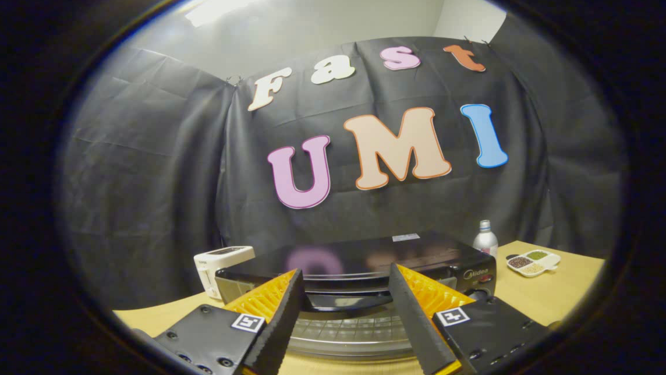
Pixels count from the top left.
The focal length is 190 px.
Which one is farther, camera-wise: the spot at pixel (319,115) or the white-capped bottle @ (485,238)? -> the spot at pixel (319,115)
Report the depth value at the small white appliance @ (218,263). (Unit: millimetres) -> 400 millimetres
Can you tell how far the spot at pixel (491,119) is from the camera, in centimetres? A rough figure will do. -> 52 centimetres
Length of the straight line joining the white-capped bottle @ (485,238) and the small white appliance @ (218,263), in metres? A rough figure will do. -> 0.66 metres
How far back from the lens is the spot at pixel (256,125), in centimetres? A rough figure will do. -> 88 centimetres
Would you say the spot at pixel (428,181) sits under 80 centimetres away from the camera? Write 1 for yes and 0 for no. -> 1
